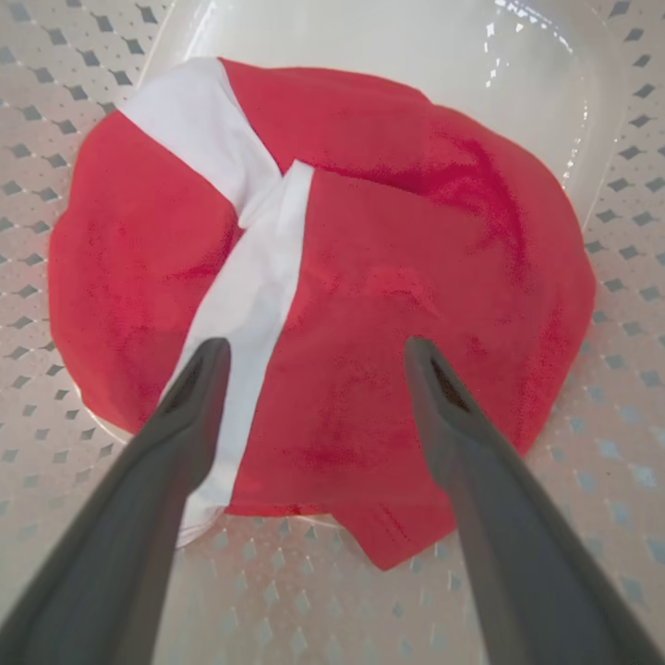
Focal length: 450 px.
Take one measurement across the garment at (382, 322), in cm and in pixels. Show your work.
Real size ≈ 18.9 cm
Endpoints: (49, 279), (578, 348)
Apparent size = √((578 − 49)² + (348 − 279)²) = 533 px
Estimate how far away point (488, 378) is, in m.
0.150
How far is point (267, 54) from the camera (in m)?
0.186
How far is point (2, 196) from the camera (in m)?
0.153
